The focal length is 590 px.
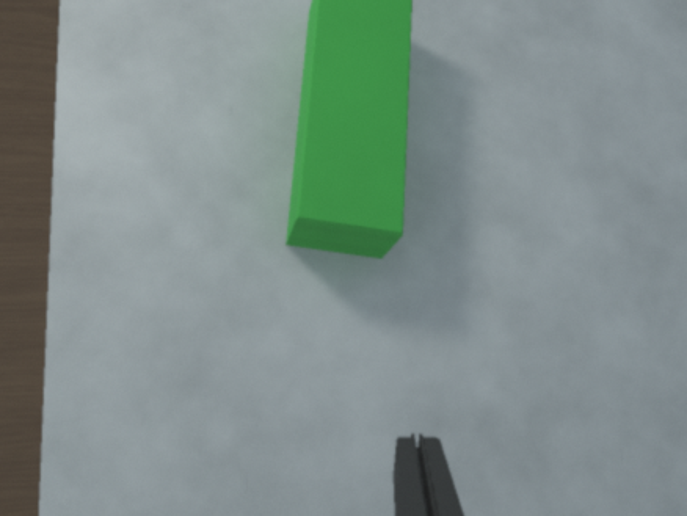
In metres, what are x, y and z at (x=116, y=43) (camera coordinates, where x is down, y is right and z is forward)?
(-0.129, -0.136, 0.356)

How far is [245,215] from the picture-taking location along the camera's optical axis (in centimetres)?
33.9

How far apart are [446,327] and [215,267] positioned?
13.7 centimetres

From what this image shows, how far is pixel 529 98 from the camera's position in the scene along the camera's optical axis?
0.415 meters

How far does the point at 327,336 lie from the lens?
1.072 ft

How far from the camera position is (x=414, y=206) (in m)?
0.367

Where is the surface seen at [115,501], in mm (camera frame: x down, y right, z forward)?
(118, -111, 273)

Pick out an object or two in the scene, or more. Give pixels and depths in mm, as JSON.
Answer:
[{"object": "block", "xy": [353, 116], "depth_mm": 330}]

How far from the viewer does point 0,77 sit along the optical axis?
3.827 ft

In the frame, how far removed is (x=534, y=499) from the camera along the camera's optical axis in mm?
324

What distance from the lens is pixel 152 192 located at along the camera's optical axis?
331mm

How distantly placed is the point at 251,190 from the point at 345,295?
0.270 feet

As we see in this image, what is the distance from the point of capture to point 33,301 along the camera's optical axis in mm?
1039
